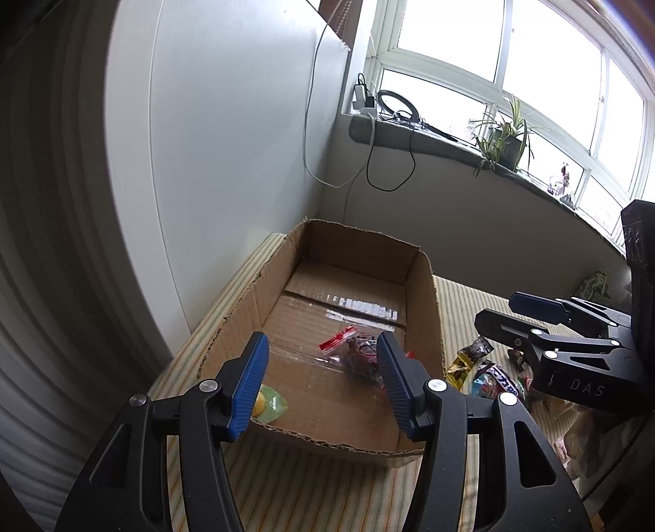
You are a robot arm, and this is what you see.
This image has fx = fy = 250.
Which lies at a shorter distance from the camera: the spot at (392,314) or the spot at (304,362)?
The spot at (304,362).
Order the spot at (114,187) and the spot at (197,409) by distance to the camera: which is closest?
The spot at (197,409).
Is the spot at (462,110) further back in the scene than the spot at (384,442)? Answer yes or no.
Yes.
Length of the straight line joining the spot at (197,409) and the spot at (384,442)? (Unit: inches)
6.7 inches.
